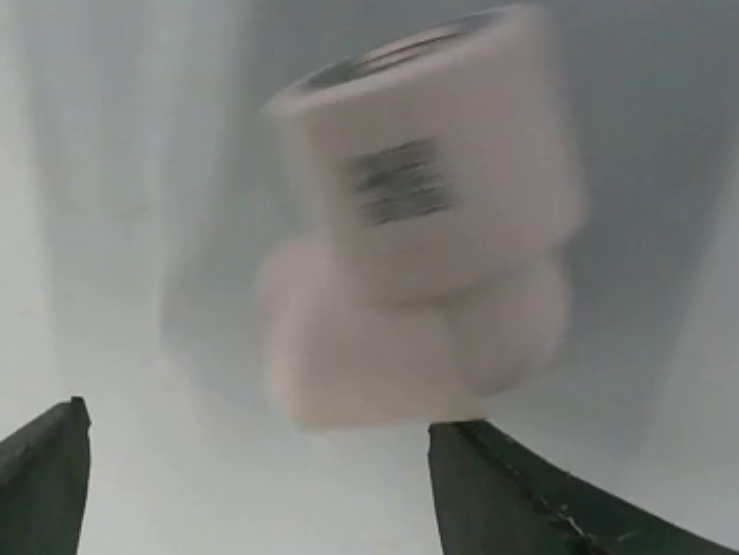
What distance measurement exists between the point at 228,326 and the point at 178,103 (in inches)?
1.79

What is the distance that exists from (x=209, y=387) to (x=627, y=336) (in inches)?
3.28

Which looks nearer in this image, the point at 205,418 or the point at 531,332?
the point at 531,332

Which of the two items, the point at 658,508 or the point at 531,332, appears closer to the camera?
the point at 531,332

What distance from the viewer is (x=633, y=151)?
5.11 inches

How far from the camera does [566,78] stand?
128 mm

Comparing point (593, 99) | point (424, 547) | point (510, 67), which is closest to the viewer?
point (510, 67)

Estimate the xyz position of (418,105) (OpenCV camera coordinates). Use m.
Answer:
(0.005, -0.020, 0.100)

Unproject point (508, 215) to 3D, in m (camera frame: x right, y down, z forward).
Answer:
(0.017, -0.008, 0.106)

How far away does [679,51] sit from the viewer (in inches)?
4.83

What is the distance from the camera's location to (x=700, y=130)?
0.13 m

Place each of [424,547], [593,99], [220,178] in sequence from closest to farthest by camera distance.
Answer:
1. [593,99]
2. [220,178]
3. [424,547]

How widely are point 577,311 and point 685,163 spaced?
0.03 meters

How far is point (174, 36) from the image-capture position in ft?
0.46

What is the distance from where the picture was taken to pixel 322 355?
0.12 meters

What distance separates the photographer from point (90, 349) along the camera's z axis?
0.18 metres

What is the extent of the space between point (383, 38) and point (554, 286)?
1.87 inches

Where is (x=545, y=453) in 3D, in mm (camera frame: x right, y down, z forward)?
(33, 33, 157)

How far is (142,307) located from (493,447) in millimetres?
84

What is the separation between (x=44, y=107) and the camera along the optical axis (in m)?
0.15

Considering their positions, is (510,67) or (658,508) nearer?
(510,67)

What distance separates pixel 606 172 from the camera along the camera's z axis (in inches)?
5.21

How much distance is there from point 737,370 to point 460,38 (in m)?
0.07
